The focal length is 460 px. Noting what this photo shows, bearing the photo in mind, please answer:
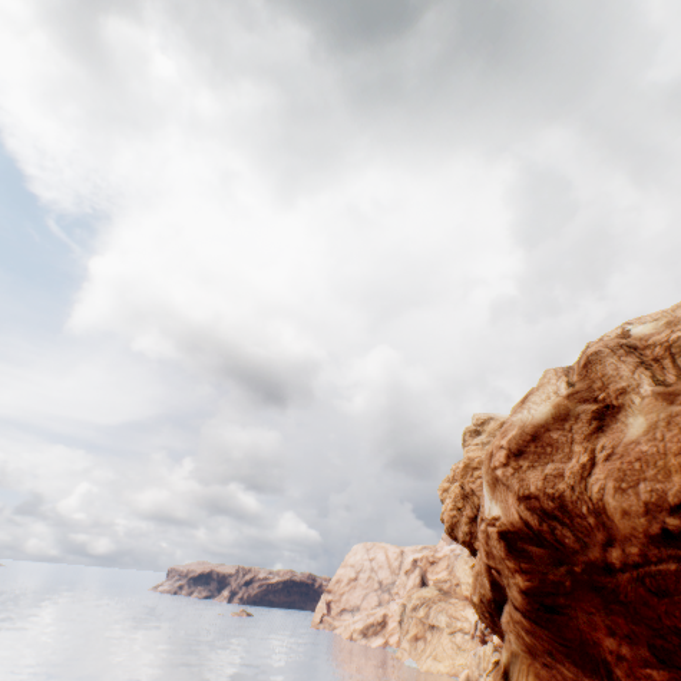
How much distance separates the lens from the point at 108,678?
212 feet

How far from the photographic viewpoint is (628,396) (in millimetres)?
15453

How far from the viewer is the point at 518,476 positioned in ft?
58.4

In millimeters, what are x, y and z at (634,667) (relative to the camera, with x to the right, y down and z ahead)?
(10020, 11249, 15343)

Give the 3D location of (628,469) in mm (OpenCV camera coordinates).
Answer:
(9356, 4291, 14905)

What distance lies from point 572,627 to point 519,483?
17.6 ft

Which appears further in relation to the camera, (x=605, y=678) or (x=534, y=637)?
(x=534, y=637)

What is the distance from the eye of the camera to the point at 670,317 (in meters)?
15.6

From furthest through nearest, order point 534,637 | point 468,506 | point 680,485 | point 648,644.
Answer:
point 468,506 → point 534,637 → point 648,644 → point 680,485

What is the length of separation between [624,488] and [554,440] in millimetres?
2888

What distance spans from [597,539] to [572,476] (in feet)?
6.99

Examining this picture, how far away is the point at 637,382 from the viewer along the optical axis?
604 inches

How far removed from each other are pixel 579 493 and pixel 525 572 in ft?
13.2

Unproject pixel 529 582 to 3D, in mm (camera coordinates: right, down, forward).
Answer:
(7201, 9341, 17209)

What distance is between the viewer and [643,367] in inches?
609

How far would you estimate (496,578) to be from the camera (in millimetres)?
19730

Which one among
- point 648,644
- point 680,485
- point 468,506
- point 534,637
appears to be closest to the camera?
point 680,485

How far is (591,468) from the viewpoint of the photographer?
15907 mm

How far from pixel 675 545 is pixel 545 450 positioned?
475 centimetres

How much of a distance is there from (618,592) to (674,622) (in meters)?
1.61

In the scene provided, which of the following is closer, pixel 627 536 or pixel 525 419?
pixel 627 536

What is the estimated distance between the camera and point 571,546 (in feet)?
52.5

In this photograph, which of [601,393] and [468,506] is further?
[468,506]
